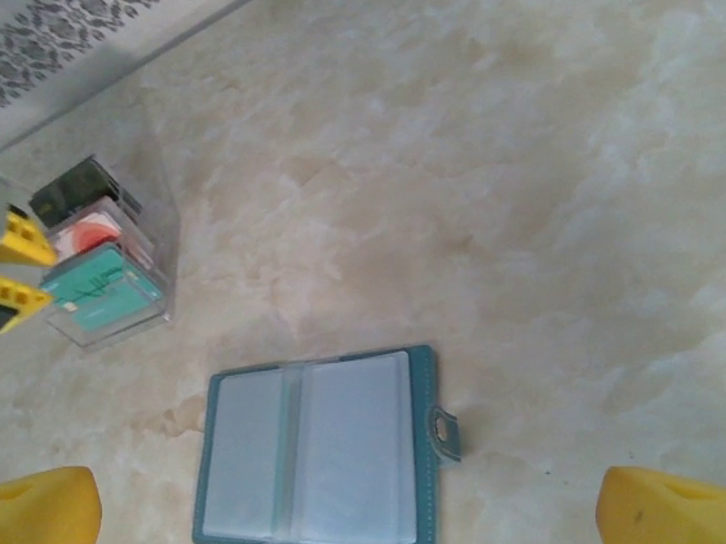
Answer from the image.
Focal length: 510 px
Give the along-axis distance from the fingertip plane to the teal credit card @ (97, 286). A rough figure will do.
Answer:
30 cm.
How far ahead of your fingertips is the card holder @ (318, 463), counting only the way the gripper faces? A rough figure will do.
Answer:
14 cm.
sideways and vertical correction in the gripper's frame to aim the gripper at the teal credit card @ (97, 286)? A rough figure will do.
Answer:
20 cm left, then 9 cm down.
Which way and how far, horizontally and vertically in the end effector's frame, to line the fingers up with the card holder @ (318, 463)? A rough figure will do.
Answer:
2 cm left, then 12 cm down.
